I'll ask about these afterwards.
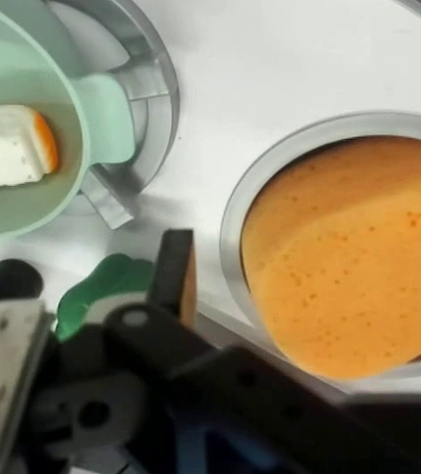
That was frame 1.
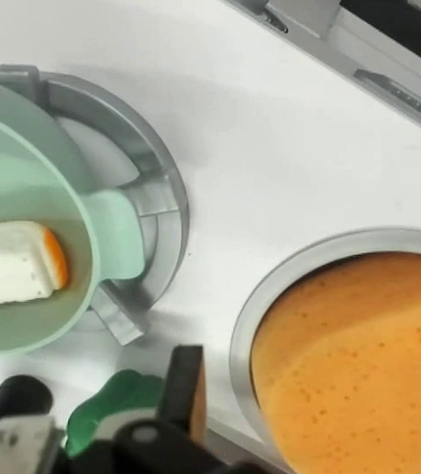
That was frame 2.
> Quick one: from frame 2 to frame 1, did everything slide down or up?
Up
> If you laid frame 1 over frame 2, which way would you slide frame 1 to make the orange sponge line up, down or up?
Down
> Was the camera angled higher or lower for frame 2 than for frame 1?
Higher
